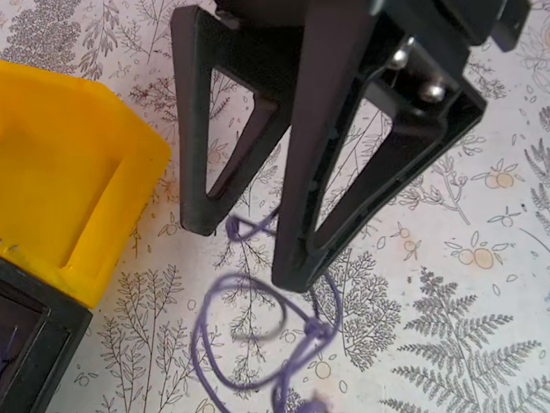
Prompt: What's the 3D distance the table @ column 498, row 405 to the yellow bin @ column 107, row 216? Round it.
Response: 0.25 metres.

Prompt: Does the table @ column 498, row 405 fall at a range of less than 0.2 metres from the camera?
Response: No.

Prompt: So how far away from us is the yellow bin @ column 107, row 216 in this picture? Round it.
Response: 0.29 metres.

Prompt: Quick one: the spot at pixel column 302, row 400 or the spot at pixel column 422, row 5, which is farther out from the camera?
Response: The spot at pixel column 302, row 400.

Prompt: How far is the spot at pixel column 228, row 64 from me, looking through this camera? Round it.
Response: 0.16 metres.

